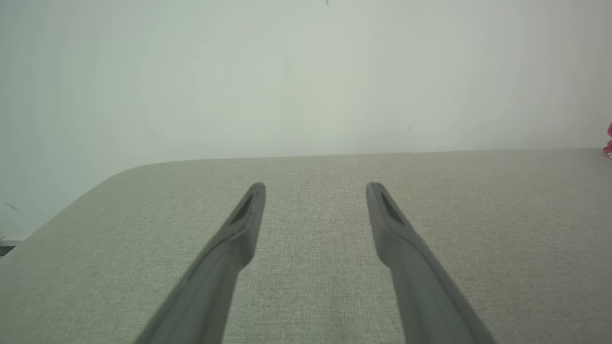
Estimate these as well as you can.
Q1. i need the depth for the surface at (498, 304)
[1] 7.0 inches [2] 4.9 inches
A1. [1] 7.0 inches

Q2. How far is the surface at (571, 244) from me, looking through this camera?
[1] 16.7 inches [2] 8.6 inches [3] 4.4 inches
A2. [2] 8.6 inches

Q3. Distance from the surface at (471, 153) to the surface at (55, 97)?
[1] 15.5 inches [2] 70.9 inches [3] 33.1 inches [4] 7.2 inches
A3. [3] 33.1 inches

Q4. So is the surface at (471, 153) further from the camera than 30 inches, would you say?
[1] Yes [2] No
A4. [2] No

Q5. what depth is the surface at (126, 335) at
[1] 12.7 inches [2] 7.1 inches
A5. [2] 7.1 inches

Q6. Work out how far the surface at (55, 97) is from the camera's viewpoint.
[1] 5.3 inches [2] 21.2 inches [3] 10.6 inches [4] 42.5 inches
A6. [2] 21.2 inches

Q7. How far do you reckon the surface at (498, 304) is from the surface at (126, 335)?
[1] 22.8 inches [2] 11.1 inches
A7. [2] 11.1 inches

Q8. Compute the depth of the surface at (231, 82) in camera coordinates.
[1] 6.7 inches [2] 37.2 inches [3] 11.8 inches [4] 21.0 inches
A8. [4] 21.0 inches

